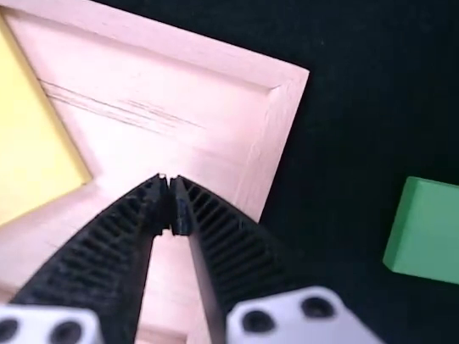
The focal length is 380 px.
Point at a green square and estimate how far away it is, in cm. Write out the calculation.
Pixel: (430, 246)
Endpoints: (428, 277), (446, 184)
Size in pixels = √((446 − 428)² + (277 − 184)²) = 95 px
Physical size ≈ 3.5 cm
Depth = focal length × physical size / size in pixels = 380 × 3.5 / 95 = 14.0 cm
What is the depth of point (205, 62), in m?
0.132
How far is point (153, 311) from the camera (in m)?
0.149
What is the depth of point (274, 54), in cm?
14.0
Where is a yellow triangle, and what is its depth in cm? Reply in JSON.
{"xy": [12, 159], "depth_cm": 13.5}
